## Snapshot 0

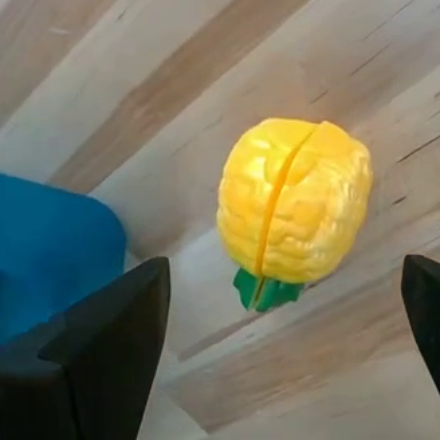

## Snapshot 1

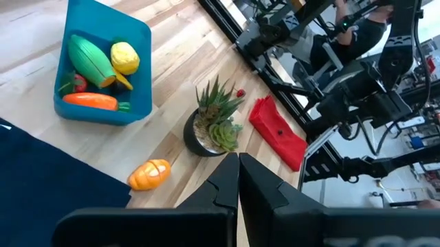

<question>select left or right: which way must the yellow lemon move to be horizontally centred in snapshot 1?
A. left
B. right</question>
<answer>B</answer>
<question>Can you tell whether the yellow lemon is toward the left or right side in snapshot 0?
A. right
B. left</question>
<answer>A</answer>
